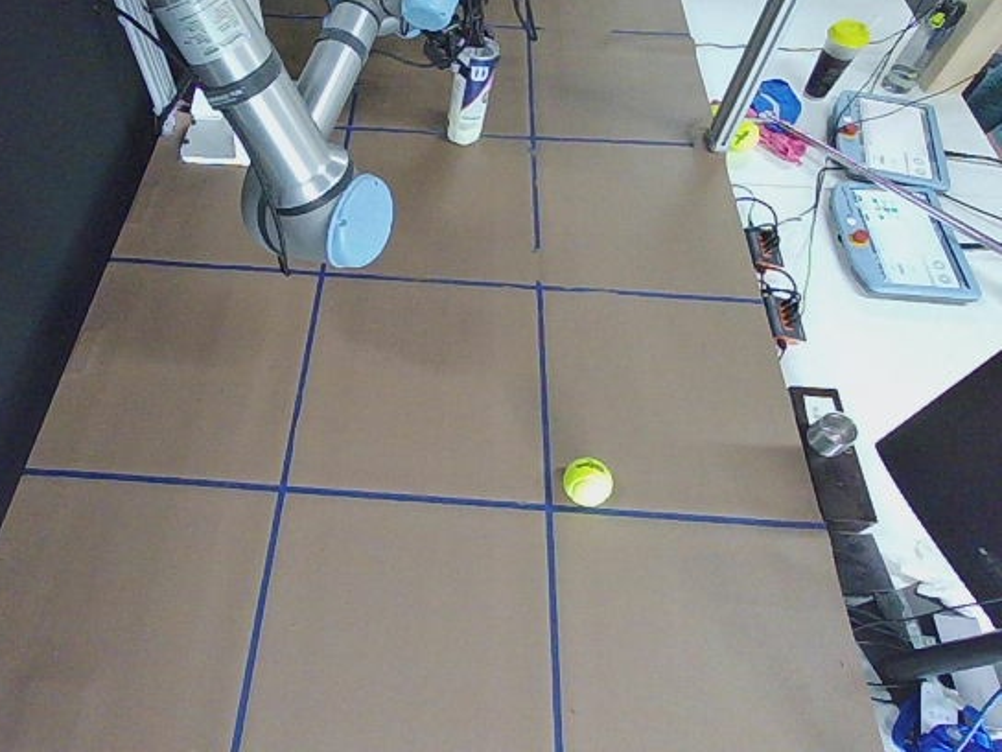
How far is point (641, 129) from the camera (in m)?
1.492
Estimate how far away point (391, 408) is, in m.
1.101
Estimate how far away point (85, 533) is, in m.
0.986
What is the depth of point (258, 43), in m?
0.697
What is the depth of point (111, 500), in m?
1.015
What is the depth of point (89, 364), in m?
1.149
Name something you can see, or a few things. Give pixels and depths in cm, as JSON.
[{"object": "small metal cup", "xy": [829, 434], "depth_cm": 108.5}, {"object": "blue cloth", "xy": [776, 96], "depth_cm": 169.2}, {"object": "cup with yellow lid", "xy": [844, 37], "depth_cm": 155.9}, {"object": "orange black power strip", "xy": [785, 317], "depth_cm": 128.0}]
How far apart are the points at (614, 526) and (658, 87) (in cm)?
103.8
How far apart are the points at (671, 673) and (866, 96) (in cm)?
150.3
